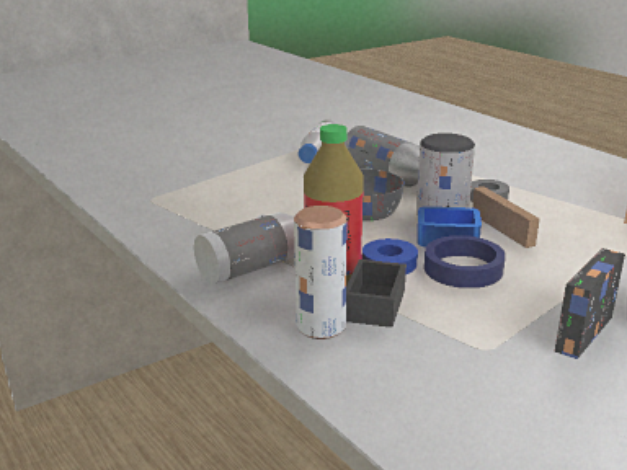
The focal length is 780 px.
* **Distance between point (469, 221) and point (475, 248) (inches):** 3.2
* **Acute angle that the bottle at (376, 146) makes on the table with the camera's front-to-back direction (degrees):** 37
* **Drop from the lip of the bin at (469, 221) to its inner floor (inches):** 0.9
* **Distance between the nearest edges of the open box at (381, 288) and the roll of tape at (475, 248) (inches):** 1.8
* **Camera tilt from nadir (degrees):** 65
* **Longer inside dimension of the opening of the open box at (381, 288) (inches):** 3.0
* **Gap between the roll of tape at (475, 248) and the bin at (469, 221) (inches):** 0.5
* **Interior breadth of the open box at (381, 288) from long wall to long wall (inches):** 1.7
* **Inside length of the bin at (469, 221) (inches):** 2.6
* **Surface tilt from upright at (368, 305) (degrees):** 1
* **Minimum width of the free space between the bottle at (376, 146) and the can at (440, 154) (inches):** 0.9
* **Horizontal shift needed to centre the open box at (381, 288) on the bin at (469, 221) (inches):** 8.3
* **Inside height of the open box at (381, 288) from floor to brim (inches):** 1.1
